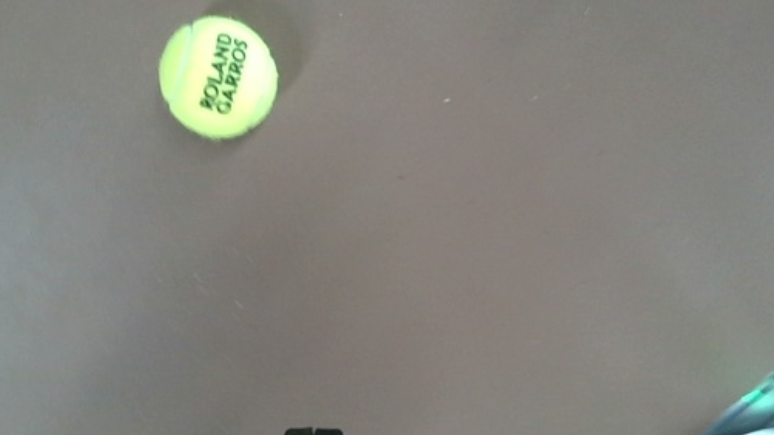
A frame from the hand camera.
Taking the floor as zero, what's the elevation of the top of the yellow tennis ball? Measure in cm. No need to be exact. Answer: 6 centimetres
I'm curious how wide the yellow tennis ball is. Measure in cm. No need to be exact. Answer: 6 centimetres
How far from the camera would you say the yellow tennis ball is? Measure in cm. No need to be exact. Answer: 33 centimetres
